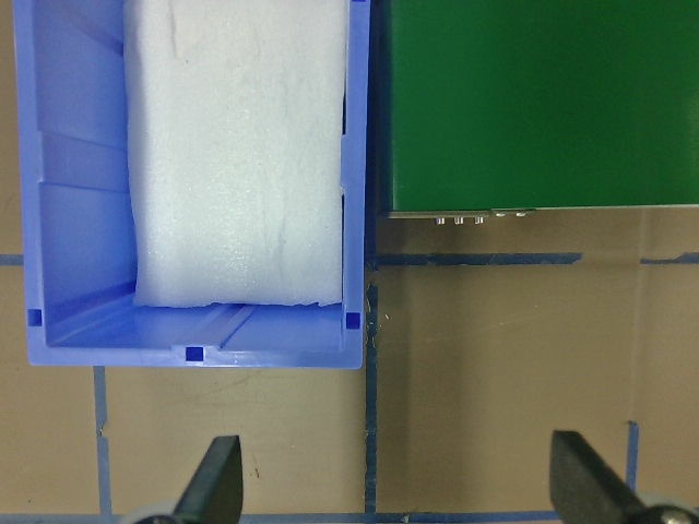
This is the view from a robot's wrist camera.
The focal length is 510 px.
does the tool need to go right to center on the foam at (236, 81)
Answer yes or no.
no

Estimate how much forward motion is left before the fingertips draw even with the foam at (236, 81).
Roughly 25 cm ahead of the tips.

